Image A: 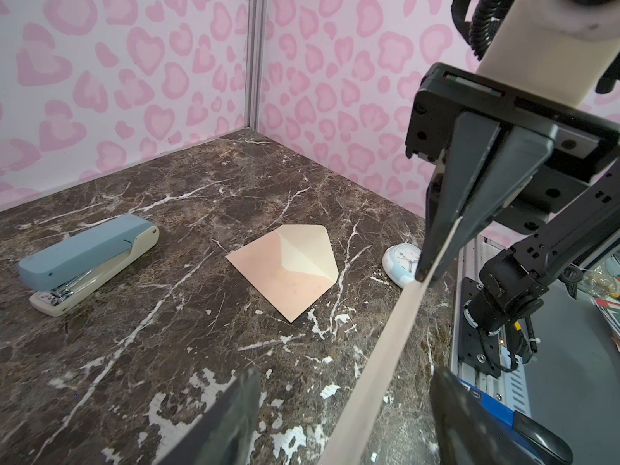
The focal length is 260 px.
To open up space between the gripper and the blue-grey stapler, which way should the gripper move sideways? right
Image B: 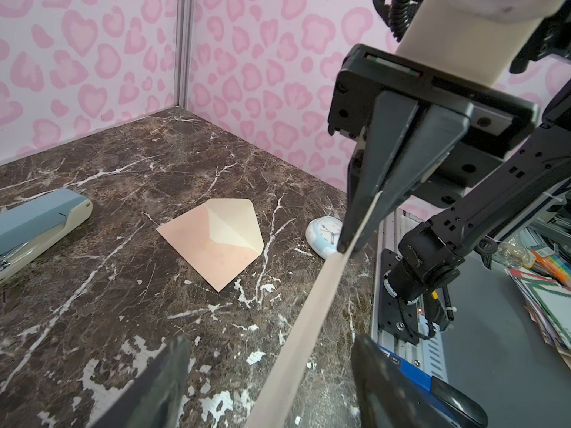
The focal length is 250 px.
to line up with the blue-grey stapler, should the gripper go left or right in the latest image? left
